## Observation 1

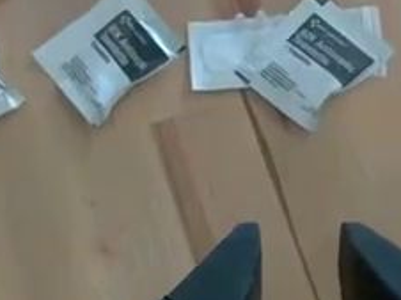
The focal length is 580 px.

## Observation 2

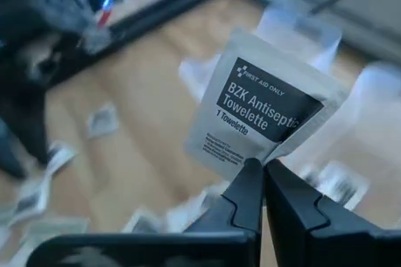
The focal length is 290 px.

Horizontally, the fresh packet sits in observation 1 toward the left.
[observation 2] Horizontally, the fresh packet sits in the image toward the right.
